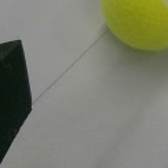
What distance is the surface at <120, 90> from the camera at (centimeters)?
~20.6 cm
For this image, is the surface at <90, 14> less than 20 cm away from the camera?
no
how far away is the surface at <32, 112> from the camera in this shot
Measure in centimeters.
~19.8 cm
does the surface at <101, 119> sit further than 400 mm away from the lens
no
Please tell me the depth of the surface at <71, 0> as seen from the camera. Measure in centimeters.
~24.2 cm
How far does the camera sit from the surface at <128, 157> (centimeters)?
~18.5 cm
